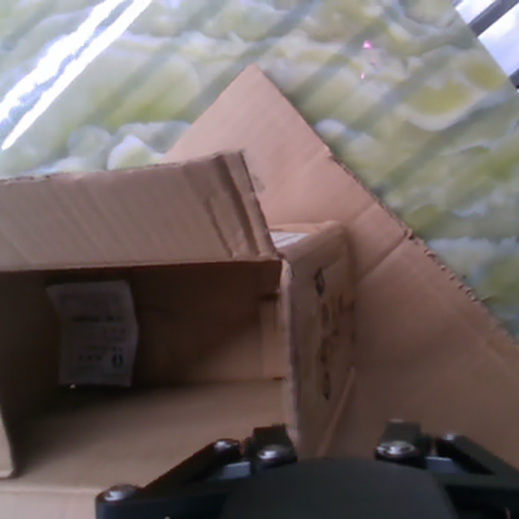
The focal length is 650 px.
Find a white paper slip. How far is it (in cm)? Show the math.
Position in the image: (94, 307)
Endpoints: (89, 283), (102, 383)
Span in pixels = sqrt((102 - 89)^2 + (383 - 283)^2) = 101 px
True span: about 6.7 cm
Distance = focal length * true span / span in pixels = 650 * 6.7 / 101 = 43.1 cm
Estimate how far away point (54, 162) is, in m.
0.456
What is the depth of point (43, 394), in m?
0.392
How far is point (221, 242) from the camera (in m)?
0.245
